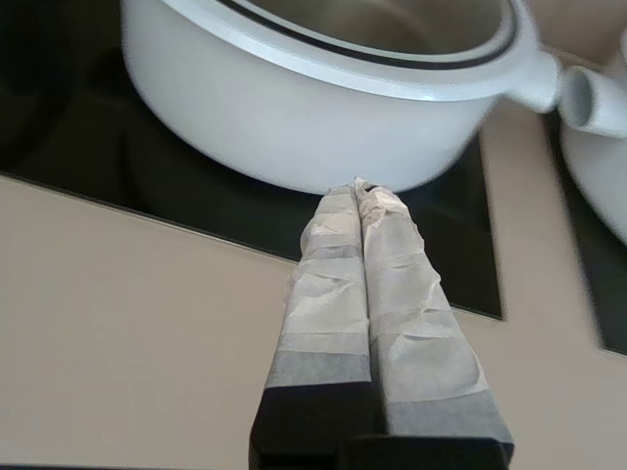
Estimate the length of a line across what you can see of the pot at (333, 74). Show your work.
Actual size ≈ 34.7 cm
Edge pixels: (130, 74), (557, 74)
Size in the image = 557 − 130 = 427 px
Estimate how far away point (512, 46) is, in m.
0.340
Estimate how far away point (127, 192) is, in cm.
32.4
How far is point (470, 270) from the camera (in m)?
0.359
